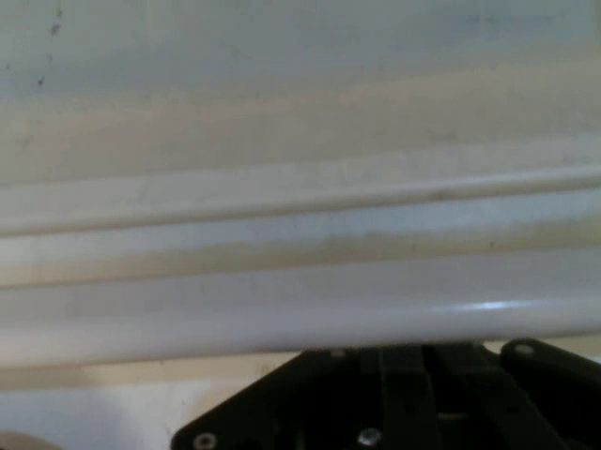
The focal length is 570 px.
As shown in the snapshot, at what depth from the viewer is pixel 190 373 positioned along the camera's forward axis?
10.57 inches

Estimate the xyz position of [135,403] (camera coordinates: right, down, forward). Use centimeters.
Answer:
(-7.8, 8.5, 26.9)

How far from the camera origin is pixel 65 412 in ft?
0.89

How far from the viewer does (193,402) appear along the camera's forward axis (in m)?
0.27

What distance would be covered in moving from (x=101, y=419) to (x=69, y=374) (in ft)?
0.09

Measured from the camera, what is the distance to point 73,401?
272 millimetres

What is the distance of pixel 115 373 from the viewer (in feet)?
0.89

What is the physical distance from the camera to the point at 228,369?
0.27 m

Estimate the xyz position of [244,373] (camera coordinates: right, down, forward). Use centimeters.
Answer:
(-2.6, 7.0, 26.5)

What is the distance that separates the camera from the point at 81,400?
0.892ft

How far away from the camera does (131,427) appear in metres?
0.27
